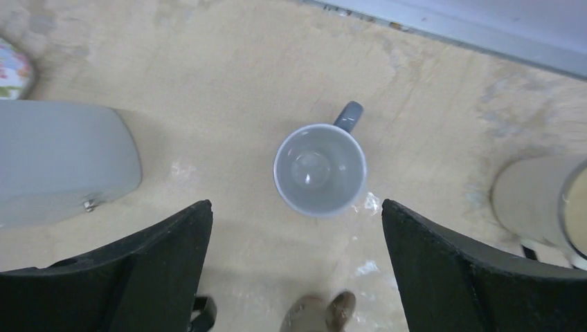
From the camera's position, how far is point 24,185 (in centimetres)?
18.7

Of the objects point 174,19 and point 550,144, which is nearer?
point 174,19

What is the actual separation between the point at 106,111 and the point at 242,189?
0.492 feet

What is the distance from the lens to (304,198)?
251mm

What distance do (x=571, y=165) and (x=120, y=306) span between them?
1.016ft

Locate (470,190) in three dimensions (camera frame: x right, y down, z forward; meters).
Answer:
(0.180, 0.021, 0.315)

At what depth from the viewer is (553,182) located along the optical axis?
9.53 inches

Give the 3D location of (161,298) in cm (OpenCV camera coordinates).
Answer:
(-4.3, 4.0, 9.3)

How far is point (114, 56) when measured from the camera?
0.969ft

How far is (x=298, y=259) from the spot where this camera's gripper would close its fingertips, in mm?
174

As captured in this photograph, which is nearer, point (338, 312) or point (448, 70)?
point (338, 312)

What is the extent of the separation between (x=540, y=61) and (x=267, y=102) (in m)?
0.292

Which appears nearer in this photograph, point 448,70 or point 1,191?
point 1,191

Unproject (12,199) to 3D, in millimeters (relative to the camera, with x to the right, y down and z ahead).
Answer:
(-179, 18, 186)

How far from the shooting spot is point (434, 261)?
0.093 m

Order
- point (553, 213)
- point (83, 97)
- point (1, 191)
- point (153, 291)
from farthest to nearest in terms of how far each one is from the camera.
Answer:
1. point (83, 97)
2. point (553, 213)
3. point (1, 191)
4. point (153, 291)

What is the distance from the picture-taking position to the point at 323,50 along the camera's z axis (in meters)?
0.304

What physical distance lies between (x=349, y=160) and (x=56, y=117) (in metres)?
0.224

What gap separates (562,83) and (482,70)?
0.290 feet

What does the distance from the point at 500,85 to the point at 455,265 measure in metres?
0.310

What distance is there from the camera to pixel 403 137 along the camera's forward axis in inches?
12.20

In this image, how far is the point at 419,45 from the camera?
0.308 metres

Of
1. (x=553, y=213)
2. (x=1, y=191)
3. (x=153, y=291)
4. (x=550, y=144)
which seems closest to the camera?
(x=153, y=291)

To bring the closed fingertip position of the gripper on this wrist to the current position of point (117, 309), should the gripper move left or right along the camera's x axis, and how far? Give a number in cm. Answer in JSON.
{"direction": "left", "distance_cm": 4.1}

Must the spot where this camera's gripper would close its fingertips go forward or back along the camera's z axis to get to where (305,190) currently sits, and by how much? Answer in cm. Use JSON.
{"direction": "forward", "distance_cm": 14.5}

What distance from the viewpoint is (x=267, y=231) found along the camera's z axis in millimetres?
307

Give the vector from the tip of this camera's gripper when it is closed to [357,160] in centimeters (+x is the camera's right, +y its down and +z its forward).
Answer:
(4.5, -3.4, 7.6)
